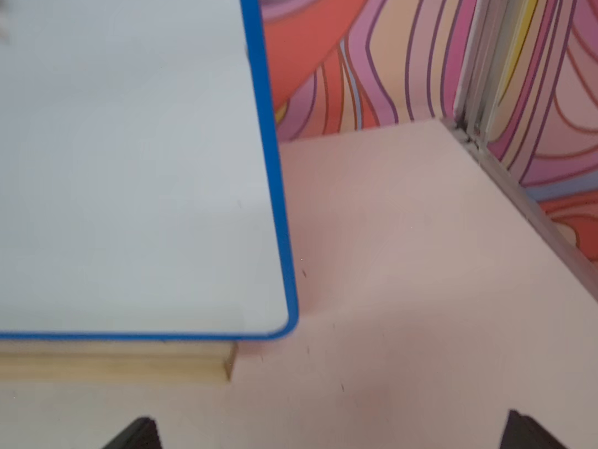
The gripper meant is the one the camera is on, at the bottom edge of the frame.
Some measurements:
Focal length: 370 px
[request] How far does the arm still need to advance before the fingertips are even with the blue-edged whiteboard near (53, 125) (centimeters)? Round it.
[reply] 8 cm.
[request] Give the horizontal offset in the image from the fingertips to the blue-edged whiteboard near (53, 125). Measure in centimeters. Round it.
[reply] 11 cm to the left.
